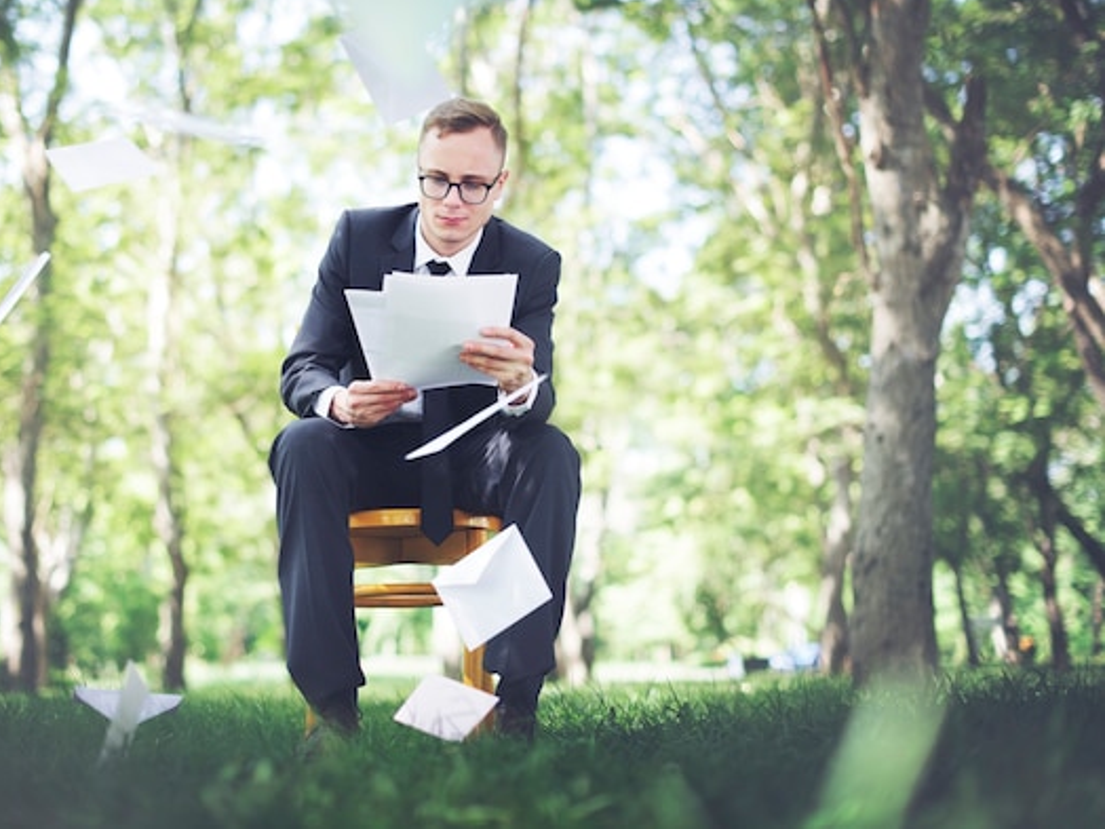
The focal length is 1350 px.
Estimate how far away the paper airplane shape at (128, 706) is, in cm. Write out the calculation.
Opposite edges: (74, 689), (182, 697)
Real span ≈ 22.1 cm
Span in the image = √((182 - 74)² + (697 - 689)²) = 108 px
Distance = focal length × real span / span in the image = 1350 × 22.1 / 108 = 276.3 cm
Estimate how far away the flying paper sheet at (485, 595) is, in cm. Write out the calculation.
Opposite edges: (450, 615), (535, 561)
Real span ≈ 21.4 cm
Span in the image = √((535 - 450)² + (615 - 561)²) = 101 px
Distance = focal length × real span / span in the image = 1350 × 21.4 / 101 = 286.0 cm
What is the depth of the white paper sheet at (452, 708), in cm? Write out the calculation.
Opposite edges: (394, 719), (497, 699)
Real span ≈ 22.0 cm
Span in the image = √((497 - 394)² + (719 - 699)²) = 105 px
Distance = focal length × real span / span in the image = 1350 × 22.0 / 105 = 282.9 cm
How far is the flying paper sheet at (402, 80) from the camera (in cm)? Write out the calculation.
Opposite edges: (352, 31), (401, 120)
Real span ≈ 30.6 cm
Span in the image = √((401 - 352)² + (120 - 31)²) = 102 px
Distance = focal length × real span / span in the image = 1350 × 30.6 / 102 = 405.0 cm
